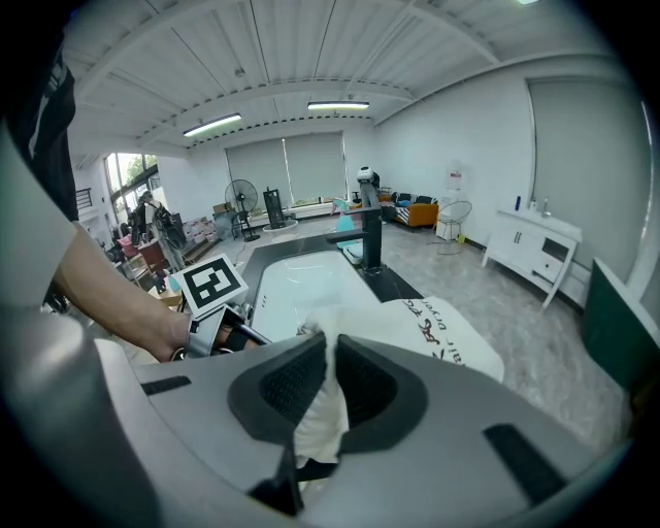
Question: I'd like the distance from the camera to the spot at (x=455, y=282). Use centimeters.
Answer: 142.5

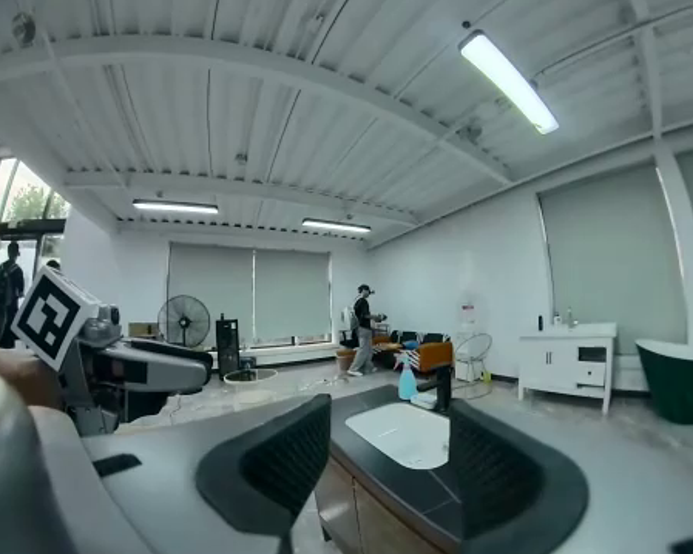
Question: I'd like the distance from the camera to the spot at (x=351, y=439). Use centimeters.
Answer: 62.9

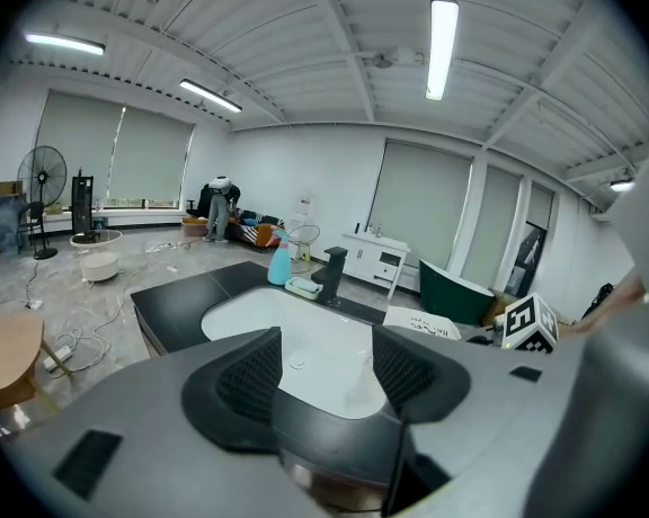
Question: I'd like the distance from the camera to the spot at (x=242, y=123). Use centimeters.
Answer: 320.2

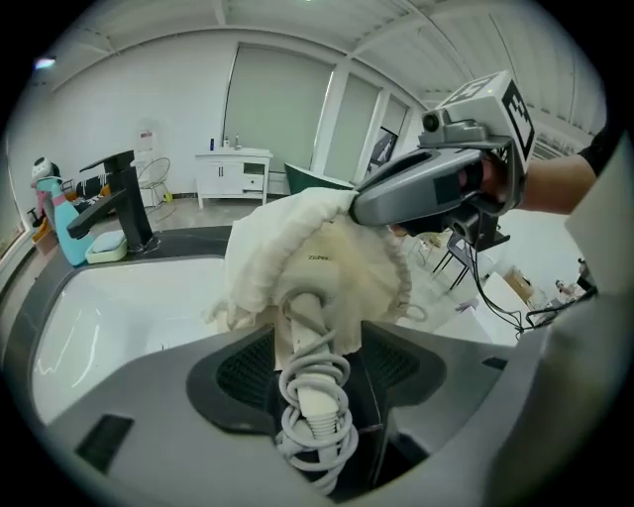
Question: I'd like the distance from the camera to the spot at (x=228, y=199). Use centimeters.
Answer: 207.6

